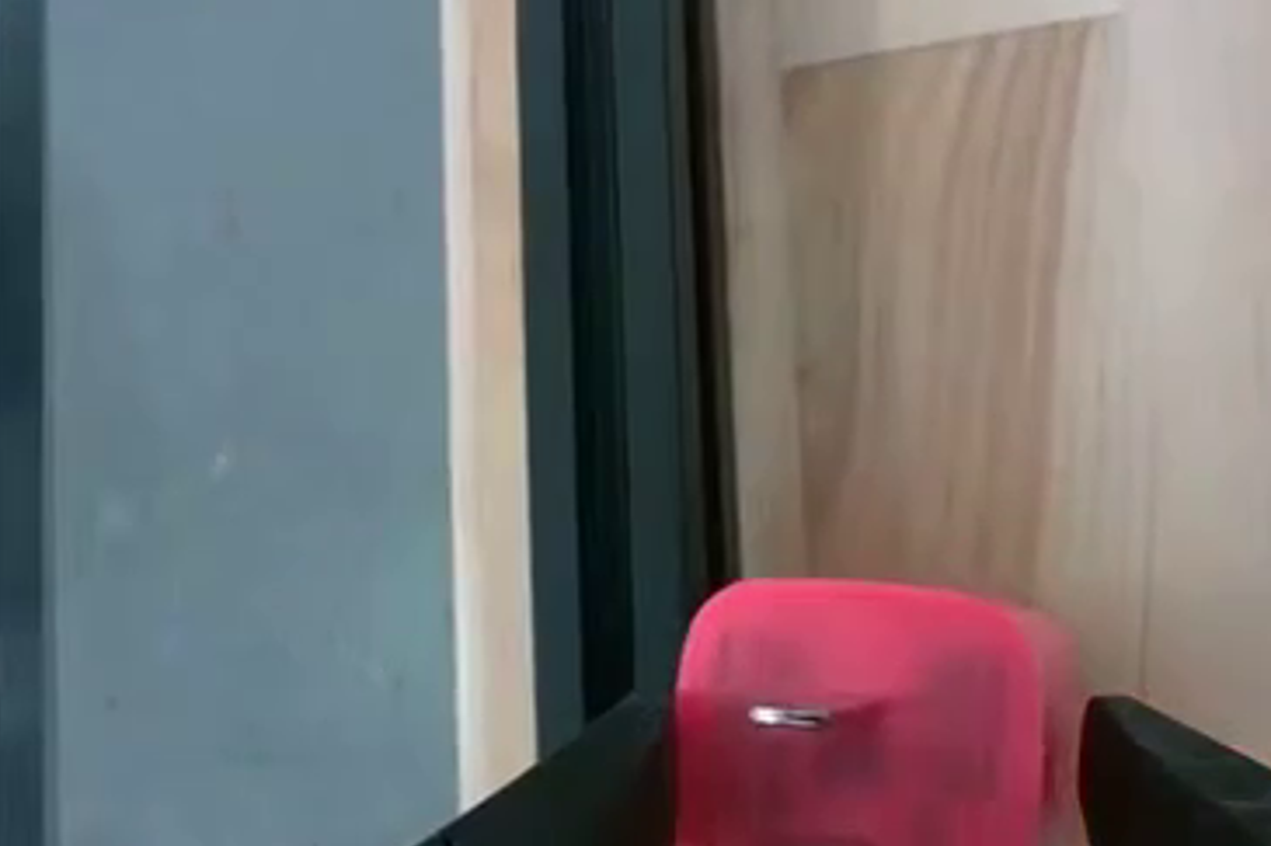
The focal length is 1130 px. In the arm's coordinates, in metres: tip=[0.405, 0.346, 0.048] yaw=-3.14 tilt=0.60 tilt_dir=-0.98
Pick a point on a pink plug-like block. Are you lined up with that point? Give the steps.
Pink plug-like block: at (861, 785)
Where the gripper would land if it went straight down: (887, 744)
Error right in the picture ~ 0.003 m
Error up in the picture ~ -0.002 m
Picture right, in the arm's axes = (cos(yaw), sin(yaw)) = (cos(-3.14), sin(-3.14)) = (-1.000, -0.002)
Picture up, in the arm's axes = (-sin(yaw), cos(yaw)) = (0.002, -1.000)
Move = error right * picture right + error up * picture up = 0.003 * (-1.000, -0.002) + (-0.002) * (0.002, -1.000) = (-0.003, 0.002) m
New position = tip + move = (0.405, 0.346) + (-0.003, 0.002) = (0.402, 0.348) m
Distance to move = sqrt((-0.003)**2 + 0.002**2) = 0.004 m
Lined up (within 0.02 m)? 0.004 < 0.02, so yes
